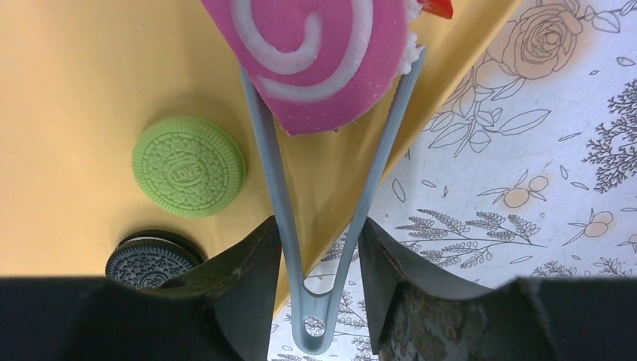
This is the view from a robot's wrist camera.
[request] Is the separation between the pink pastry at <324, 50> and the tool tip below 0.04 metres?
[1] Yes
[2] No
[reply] [2]
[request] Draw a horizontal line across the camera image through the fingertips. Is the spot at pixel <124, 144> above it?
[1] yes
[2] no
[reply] [1]
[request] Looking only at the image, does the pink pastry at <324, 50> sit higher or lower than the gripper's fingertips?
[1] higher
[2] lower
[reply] [1]
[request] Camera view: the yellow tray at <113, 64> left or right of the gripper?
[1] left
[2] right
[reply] [1]
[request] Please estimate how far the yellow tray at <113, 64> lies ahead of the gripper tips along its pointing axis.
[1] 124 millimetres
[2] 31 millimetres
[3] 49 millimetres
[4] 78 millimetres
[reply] [2]
